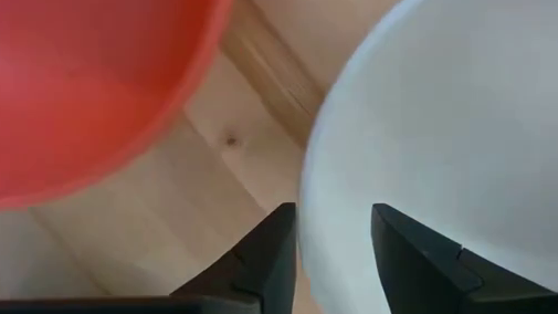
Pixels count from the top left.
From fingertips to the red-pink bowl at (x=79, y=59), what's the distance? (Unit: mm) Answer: Something like 132 millimetres.
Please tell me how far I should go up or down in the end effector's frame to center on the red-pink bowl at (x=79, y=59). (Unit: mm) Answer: It's 41 millimetres up.
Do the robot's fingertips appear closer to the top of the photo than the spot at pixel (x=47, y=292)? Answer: Yes.
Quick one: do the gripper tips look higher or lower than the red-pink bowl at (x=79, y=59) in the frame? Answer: The gripper tips are lower in the frame.
